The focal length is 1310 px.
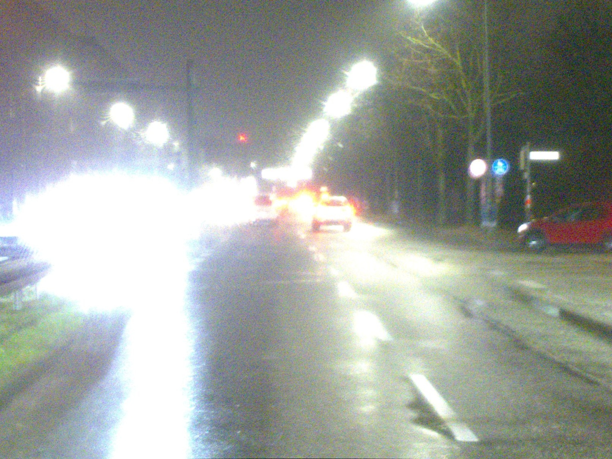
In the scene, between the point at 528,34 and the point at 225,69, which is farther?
the point at 528,34

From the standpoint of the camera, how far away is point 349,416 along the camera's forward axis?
9.63 metres

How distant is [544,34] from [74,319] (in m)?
47.4

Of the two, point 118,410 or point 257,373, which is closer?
point 118,410

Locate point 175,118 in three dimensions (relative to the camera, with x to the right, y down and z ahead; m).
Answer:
(-4.17, -3.53, 41.98)

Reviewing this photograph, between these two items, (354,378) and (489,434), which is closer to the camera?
(489,434)

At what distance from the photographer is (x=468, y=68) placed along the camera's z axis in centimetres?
5815

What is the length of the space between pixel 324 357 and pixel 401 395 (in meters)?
2.54

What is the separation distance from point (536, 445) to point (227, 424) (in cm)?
212

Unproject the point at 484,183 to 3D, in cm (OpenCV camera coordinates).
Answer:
(719, -183, 5298)

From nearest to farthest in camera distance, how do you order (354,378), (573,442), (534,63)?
1. (573,442)
2. (354,378)
3. (534,63)

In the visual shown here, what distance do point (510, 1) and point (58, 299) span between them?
143 ft

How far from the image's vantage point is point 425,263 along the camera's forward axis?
1176 inches

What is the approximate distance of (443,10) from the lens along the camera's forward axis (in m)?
56.3

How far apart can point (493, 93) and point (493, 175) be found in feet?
19.6

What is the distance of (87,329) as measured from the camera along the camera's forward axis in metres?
14.1

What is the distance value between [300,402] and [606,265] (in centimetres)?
1925

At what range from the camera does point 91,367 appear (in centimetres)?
1217

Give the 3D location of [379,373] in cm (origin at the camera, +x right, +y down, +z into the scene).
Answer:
(66, 129, 1181)

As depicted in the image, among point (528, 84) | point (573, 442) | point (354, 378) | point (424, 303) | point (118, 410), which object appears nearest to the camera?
point (573, 442)

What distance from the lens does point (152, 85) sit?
45444 millimetres

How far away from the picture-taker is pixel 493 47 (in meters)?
56.6

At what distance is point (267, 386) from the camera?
1081 cm
